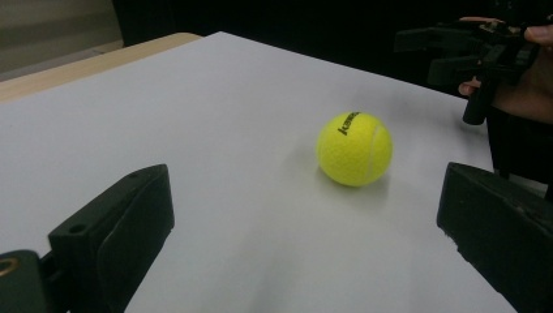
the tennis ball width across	2.5 in.
